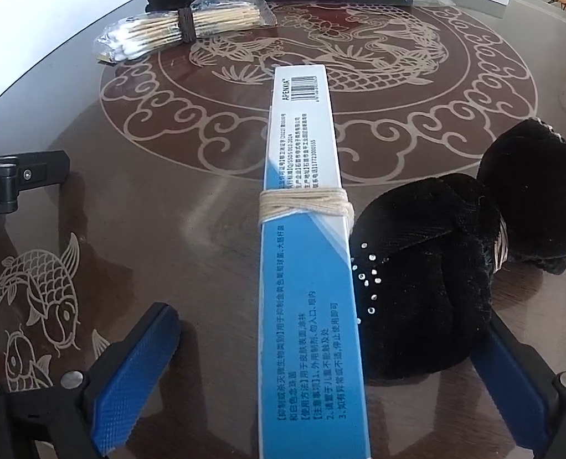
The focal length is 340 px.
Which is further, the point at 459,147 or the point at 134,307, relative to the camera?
the point at 459,147

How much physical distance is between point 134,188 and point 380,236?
0.13 metres

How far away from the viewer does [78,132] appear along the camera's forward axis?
19.7cm

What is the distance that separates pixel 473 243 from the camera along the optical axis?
0.291 feet

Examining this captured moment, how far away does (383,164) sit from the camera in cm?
15.6

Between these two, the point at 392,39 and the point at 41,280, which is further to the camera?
the point at 392,39

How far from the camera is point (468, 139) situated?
6.36 inches

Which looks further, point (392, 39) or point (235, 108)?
point (392, 39)

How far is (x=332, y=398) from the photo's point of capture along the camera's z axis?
2.56 inches

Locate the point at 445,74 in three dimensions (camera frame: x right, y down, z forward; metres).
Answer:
(0.110, -0.106, 0.197)

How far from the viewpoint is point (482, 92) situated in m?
0.18

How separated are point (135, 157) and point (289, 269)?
13.5cm

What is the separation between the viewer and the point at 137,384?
0.277ft

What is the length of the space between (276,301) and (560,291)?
125mm

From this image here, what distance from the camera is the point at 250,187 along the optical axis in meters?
0.15

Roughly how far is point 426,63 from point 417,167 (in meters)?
0.11

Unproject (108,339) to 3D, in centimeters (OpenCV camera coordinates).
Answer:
(-7.1, 4.5, 12.0)

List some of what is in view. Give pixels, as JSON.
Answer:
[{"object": "glass-topped table", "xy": [562, 62]}]
